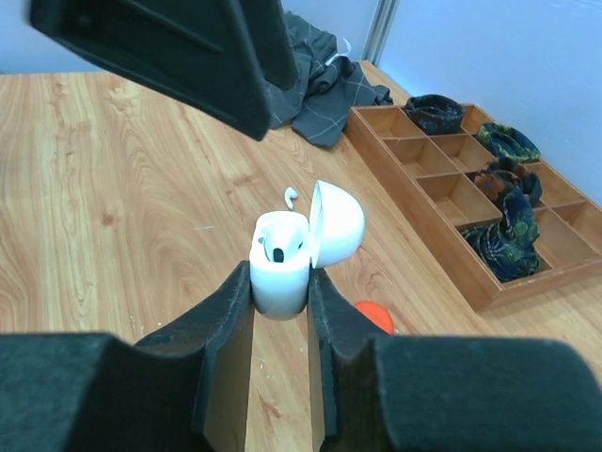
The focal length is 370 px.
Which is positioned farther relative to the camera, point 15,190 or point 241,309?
point 15,190

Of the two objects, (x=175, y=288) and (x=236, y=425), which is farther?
(x=175, y=288)

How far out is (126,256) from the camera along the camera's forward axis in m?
0.371

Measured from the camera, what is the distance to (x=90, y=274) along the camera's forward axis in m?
0.351

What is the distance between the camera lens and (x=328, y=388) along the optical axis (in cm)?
6.1

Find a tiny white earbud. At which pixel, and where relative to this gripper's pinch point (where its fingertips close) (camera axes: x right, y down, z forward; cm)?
[291,195], offset (-0.3, -5.6, 32.0)

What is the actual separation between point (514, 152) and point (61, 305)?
25.31 inches

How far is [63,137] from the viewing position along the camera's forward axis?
1.566ft

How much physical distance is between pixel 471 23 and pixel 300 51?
30.5 centimetres

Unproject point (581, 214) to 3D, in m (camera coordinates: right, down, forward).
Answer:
(0.404, -0.013, 0.516)

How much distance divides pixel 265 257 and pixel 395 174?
407 millimetres

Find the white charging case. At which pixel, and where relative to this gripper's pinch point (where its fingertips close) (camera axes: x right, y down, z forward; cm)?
(282,243), offset (0.1, -1.3, -2.1)

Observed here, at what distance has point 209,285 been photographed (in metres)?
0.366

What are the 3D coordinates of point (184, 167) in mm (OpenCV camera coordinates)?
(-149, -74, 480)

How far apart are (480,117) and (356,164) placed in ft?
0.902

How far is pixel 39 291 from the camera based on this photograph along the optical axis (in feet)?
1.081

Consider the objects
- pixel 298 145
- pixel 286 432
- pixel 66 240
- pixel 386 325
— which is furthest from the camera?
pixel 298 145

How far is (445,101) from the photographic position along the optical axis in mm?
594

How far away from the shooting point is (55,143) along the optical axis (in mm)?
466
